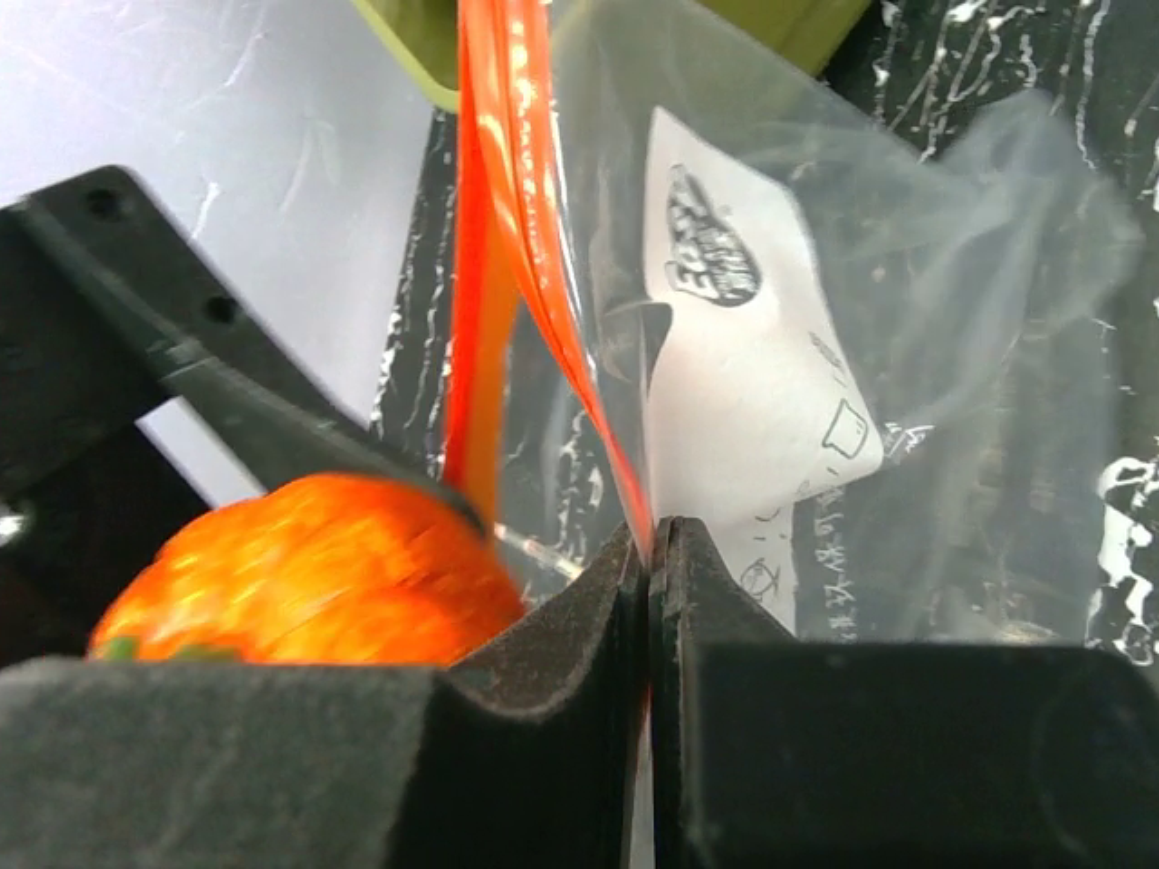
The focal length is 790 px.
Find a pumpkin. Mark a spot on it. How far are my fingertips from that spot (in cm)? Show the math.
Where the fingertips would meet: at (654, 533), depth ≈ 14.9 cm
Pumpkin: at (332, 571), depth ≈ 11.7 cm
Forward = object depth − fingertip depth = 11.7 − 14.9 = -3.2 cm
Right of the fingertips ≈ -4.6 cm
Down from the fingertips ≈ 0.2 cm
Distance = √(forward² + right² + down²) = √((-3.2)² + (-4.6)² + 0.2²) = 5.6 cm
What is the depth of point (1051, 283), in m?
0.339
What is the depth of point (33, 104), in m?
0.490
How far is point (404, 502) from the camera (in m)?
0.132
